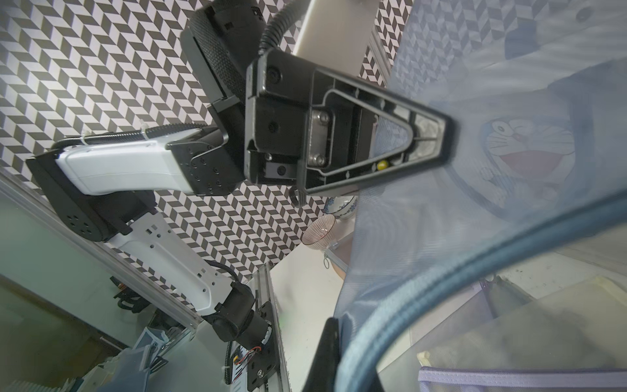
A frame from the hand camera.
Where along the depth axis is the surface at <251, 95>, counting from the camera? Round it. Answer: 5 in.
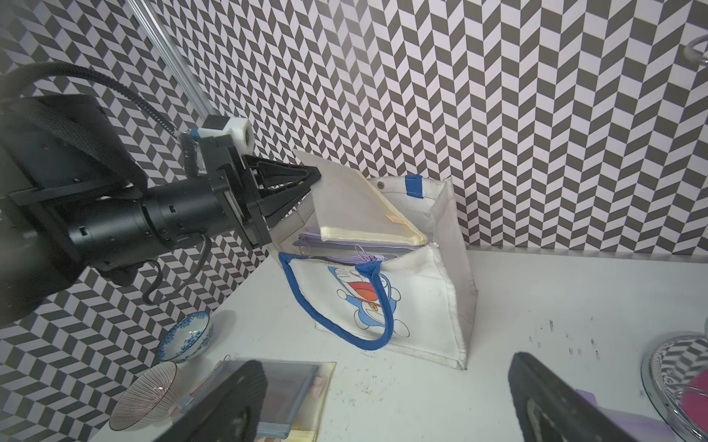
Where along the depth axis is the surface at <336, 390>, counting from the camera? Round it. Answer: 17 in.
